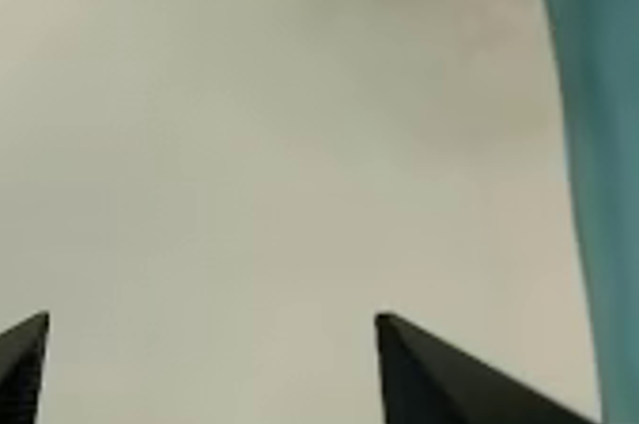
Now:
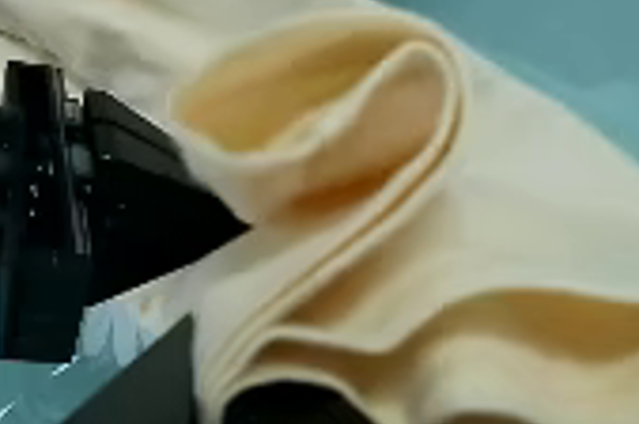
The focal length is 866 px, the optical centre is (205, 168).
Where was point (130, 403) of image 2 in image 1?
on the gripper
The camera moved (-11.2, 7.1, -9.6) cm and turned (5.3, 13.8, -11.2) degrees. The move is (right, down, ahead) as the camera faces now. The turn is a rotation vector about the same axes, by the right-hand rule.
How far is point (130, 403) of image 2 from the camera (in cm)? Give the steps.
Same point in image 1: it moves with the camera, so can't triangulate
Depth by eye ≈ 14.4 cm
